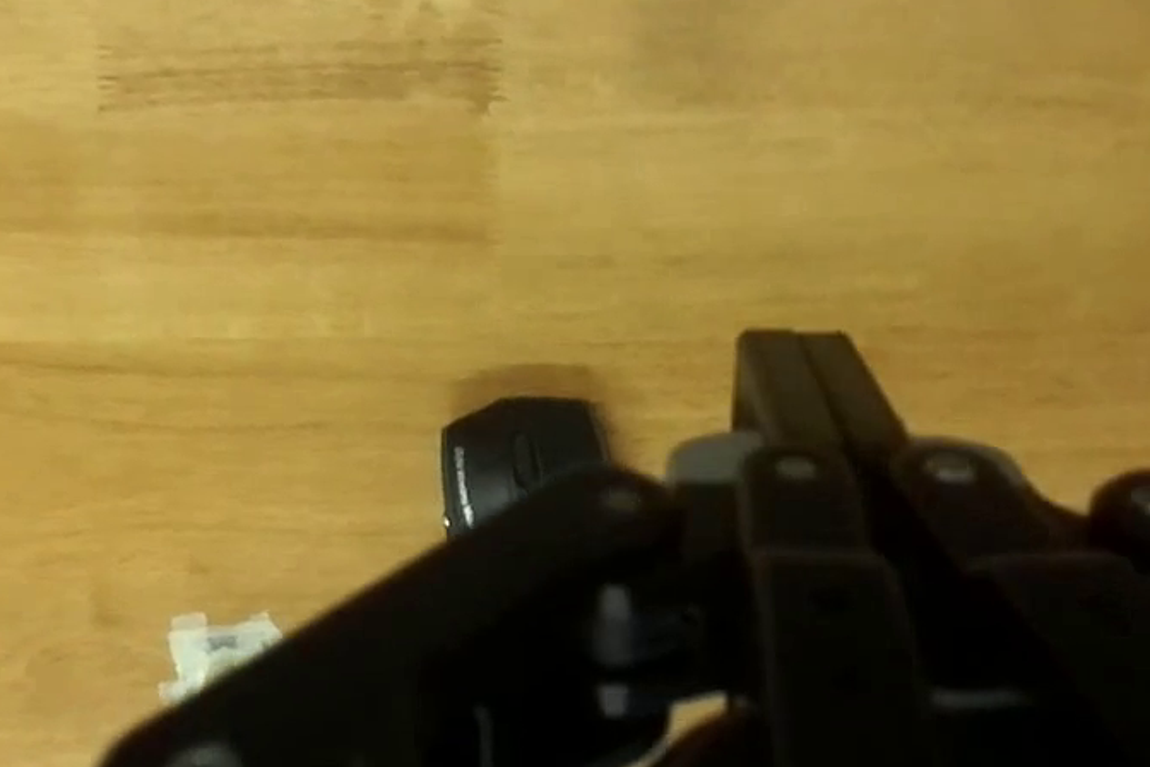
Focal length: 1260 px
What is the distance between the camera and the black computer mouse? It's about 42.7 cm away.
